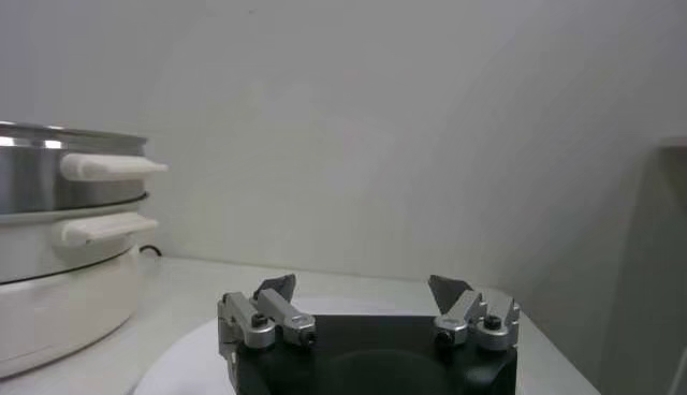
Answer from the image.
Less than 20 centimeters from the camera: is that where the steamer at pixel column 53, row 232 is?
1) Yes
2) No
2)
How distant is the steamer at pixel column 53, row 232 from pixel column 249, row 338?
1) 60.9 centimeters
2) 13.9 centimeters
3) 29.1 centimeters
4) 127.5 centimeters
3)
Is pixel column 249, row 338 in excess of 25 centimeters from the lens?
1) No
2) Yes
1)
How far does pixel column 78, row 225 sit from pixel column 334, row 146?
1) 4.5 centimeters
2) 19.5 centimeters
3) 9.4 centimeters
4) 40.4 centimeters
4)
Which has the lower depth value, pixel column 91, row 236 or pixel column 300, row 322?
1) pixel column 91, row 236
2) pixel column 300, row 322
2)
